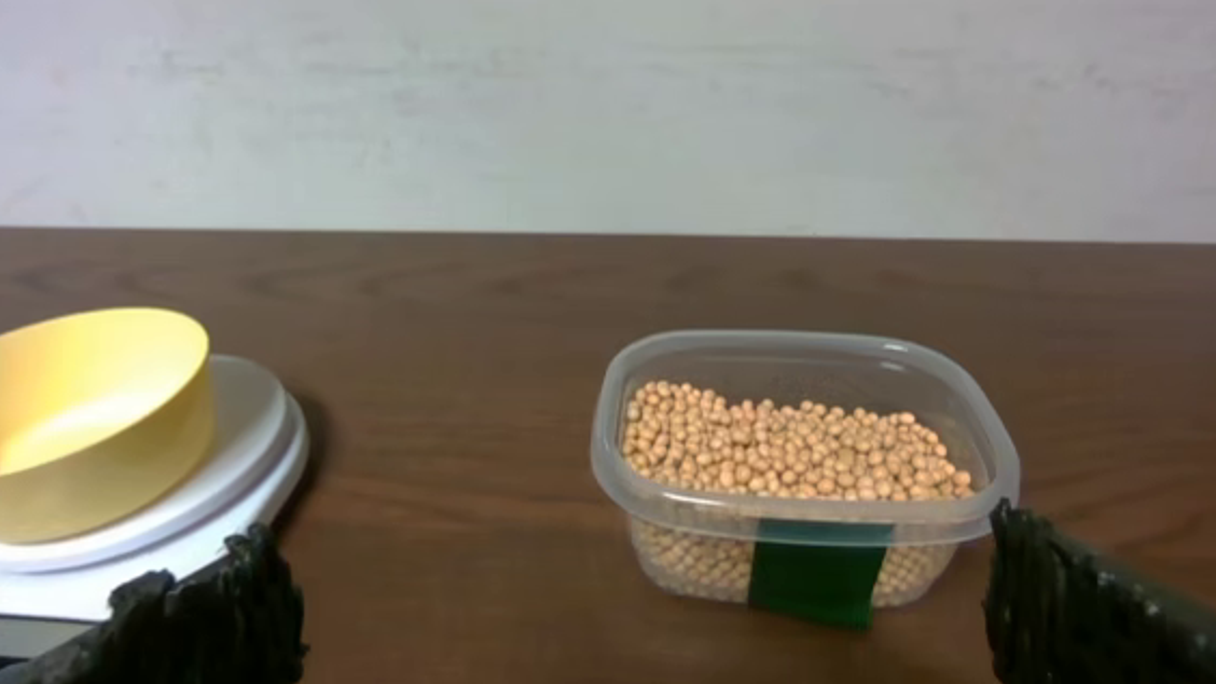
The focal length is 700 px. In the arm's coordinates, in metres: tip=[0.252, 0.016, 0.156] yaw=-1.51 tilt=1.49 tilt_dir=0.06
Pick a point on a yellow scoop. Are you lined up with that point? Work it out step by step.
Yellow scoop: pixel (78, 406)
Where the gripper would land if it went straight down: below the picture
Gap right in the picture: about -0.256 m
Gap up in the picture: about 0.201 m
Picture right, in the arm's axes = (cos(yaw), sin(yaw)) = (cos(-1.51), sin(-1.51)) = (0.061, -0.998)
Picture up, in the arm's axes = (-sin(yaw), cos(yaw)) = (0.998, 0.061)
Move = gap right * picture right + gap up * picture up = -0.256 * (0.061, -0.998) + 0.201 * (0.998, 0.061) = (0.185, 0.268) m
Target = tip + move = (0.252, 0.016) + (0.185, 0.268) = (0.437, 0.284) m
Distance to move = sqrt(0.185^2 + 0.268^2) = 0.326 m
Lined up (within 0.02 m)? 0.326 >= 0.02, so no
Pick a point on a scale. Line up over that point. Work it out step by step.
Scale: pixel (24, 594)
Where the gripper would land if it went straight down: below the picture
Gap right in the picture: about -0.236 m
Gap up in the picture: about 0.122 m
Picture right, in the arm's axes = (cos(yaw), sin(yaw)) = (cos(-1.51), sin(-1.51)) = (0.061, -0.998)
Picture up, in the arm's axes = (-sin(yaw), cos(yaw)) = (0.998, 0.061)
Move = gap right * picture right + gap up * picture up = -0.236 * (0.061, -0.998) + 0.122 * (0.998, 0.061) = (0.107, 0.243) m
Target = tip + move = (0.252, 0.016) + (0.107, 0.243) = (0.359, 0.259) m
Distance to move = sqrt(0.107^2 + 0.243^2) = 0.266 m
Lined up already (within 0.02 m)? 0.266 >= 0.02, so no
